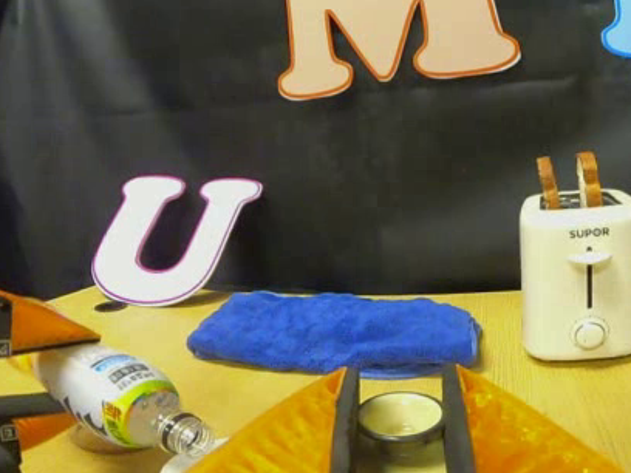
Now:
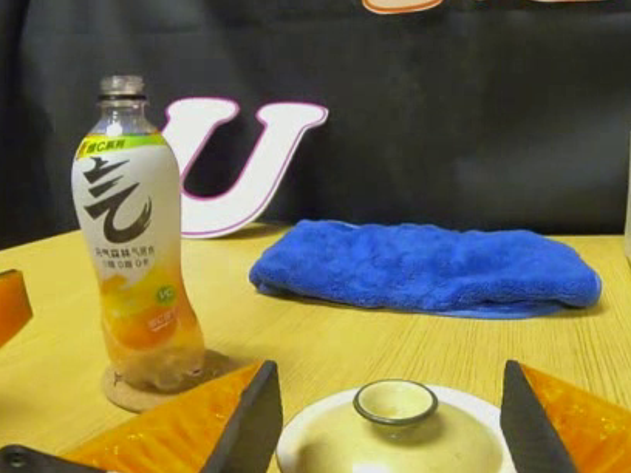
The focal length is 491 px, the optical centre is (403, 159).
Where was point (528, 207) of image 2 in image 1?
[445, 269]
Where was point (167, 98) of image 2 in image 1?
[122, 177]
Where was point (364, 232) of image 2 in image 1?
[287, 303]
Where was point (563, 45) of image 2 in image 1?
[465, 117]
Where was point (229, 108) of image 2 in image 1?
[176, 186]
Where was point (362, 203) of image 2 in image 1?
[299, 268]
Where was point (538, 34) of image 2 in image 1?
[442, 109]
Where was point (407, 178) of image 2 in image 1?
[335, 245]
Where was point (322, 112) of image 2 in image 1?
[257, 187]
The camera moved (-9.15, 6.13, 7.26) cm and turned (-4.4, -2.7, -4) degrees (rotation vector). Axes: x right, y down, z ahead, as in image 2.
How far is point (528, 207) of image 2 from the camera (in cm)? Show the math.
In image 1: (445, 269)
Lens distortion: too large to triangulate
Depth by eye ≈ 70.1 cm
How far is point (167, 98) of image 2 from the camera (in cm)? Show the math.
In image 1: (122, 177)
Lens distortion: too large to triangulate
Depth by eye ≈ 85.2 cm
